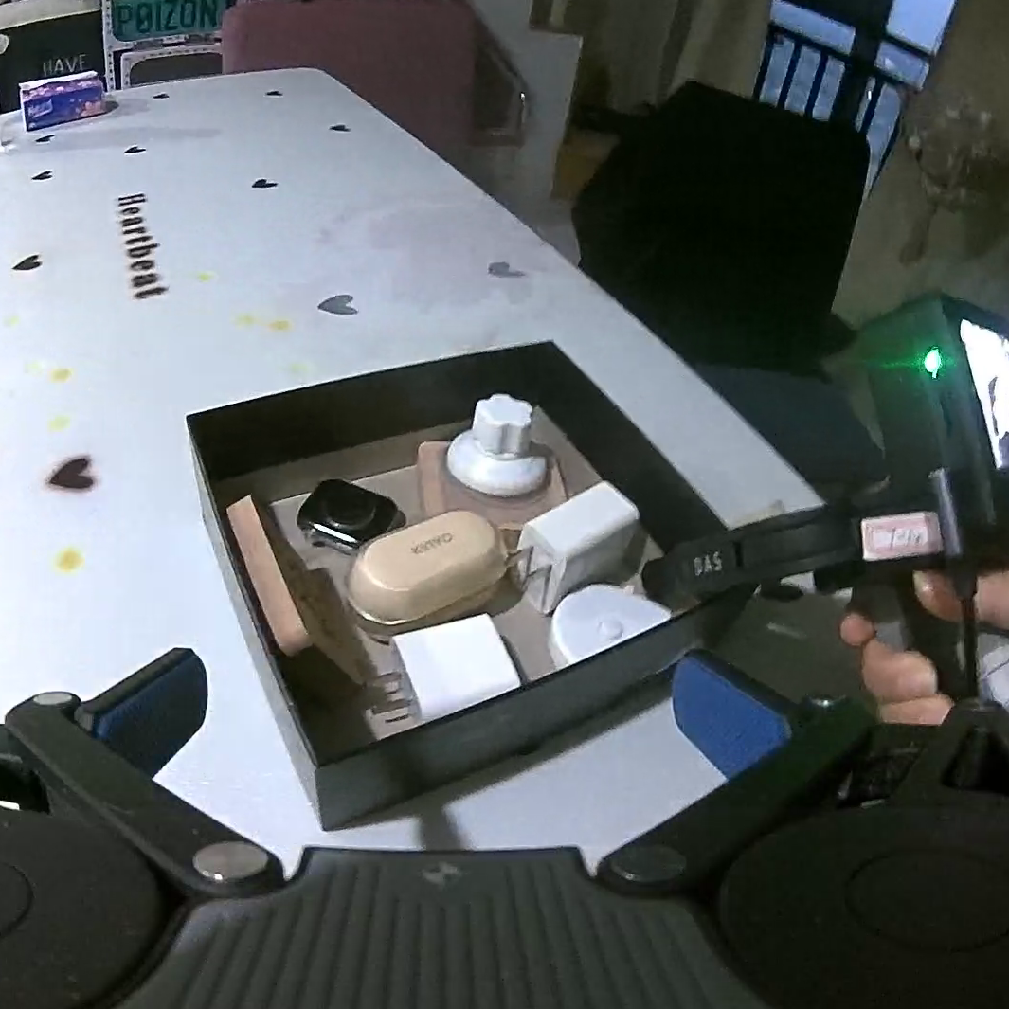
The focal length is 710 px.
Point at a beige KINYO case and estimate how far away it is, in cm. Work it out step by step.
Pixel: (428, 572)
Edge pixels: (348, 604), (507, 545)
Size in the image = sqrt((507 - 348)**2 + (604 - 545)**2) = 170 px
Physical size ~ 7.2 cm
Distance = focal length * physical size / size in the image = 710 * 7.2 / 170 = 30.1 cm
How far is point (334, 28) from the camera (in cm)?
155.8
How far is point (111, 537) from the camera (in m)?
0.325
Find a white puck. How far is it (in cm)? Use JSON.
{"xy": [599, 624], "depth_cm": 30.1}
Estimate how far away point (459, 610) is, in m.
0.299
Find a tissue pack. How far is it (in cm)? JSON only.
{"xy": [63, 103], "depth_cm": 74.9}
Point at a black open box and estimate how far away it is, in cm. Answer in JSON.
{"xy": [280, 666], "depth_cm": 23.5}
